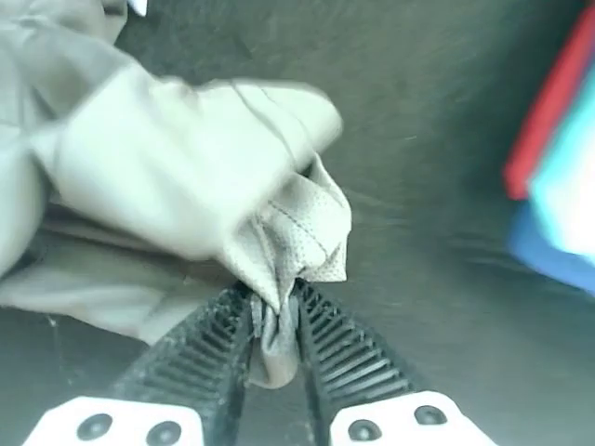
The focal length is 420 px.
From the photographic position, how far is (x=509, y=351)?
8.74 inches

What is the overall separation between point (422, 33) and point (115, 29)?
0.134m

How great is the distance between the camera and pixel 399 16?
18.7cm

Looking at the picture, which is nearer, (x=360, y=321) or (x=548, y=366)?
(x=360, y=321)

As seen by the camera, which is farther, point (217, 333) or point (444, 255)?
point (444, 255)

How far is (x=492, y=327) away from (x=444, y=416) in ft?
0.537

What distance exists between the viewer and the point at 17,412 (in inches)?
8.88

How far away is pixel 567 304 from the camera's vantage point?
0.715 ft

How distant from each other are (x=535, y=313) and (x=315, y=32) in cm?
17.8

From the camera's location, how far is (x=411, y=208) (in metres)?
0.205

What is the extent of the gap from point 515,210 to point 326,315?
0.143 m

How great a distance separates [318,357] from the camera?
93 millimetres

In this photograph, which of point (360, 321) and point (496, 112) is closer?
point (360, 321)

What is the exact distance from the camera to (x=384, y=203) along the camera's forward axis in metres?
0.205

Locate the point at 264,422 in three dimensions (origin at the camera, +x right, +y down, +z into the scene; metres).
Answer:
(-0.015, 0.109, 0.226)

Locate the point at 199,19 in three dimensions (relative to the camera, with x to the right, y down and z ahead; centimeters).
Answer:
(-4.1, -8.8, 18.7)

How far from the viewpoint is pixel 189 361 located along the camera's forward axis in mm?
91

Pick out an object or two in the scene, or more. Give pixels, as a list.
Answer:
- grey shirt (178, 168)
